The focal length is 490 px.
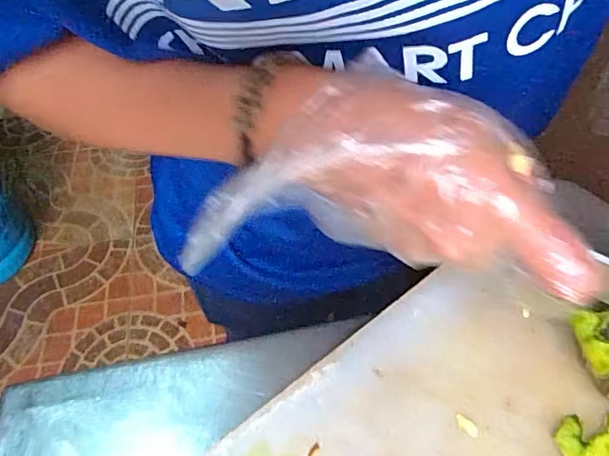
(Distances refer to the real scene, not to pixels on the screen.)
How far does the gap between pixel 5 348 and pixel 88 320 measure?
0.181 meters

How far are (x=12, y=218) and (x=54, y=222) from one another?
115mm

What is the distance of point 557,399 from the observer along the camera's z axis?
278mm

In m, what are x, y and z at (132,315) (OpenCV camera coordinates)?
(-0.417, 0.203, 1.187)

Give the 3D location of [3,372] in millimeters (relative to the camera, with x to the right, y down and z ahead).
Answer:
(-663, 310, 1082)

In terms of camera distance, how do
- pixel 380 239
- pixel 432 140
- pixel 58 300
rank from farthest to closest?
pixel 58 300
pixel 380 239
pixel 432 140

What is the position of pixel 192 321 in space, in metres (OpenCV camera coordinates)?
(-0.271, 0.214, 1.186)

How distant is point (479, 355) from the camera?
0.293m

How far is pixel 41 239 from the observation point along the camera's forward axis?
130.3 cm

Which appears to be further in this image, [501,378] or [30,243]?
[30,243]

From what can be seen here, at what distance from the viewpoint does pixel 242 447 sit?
0.259m

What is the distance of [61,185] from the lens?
1.423m

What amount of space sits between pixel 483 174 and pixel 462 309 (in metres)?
0.142

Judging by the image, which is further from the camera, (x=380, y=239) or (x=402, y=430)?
(x=402, y=430)

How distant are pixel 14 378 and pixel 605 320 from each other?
1.176 metres

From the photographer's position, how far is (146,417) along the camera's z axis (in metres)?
0.287

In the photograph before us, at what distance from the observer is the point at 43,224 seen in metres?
1.331

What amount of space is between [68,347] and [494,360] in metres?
1.069

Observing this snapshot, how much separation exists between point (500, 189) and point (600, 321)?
113 mm

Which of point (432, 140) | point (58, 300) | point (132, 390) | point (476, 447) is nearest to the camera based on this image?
point (432, 140)

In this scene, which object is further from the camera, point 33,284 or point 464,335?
point 33,284

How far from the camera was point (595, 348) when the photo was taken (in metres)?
0.254

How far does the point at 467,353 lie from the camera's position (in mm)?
294
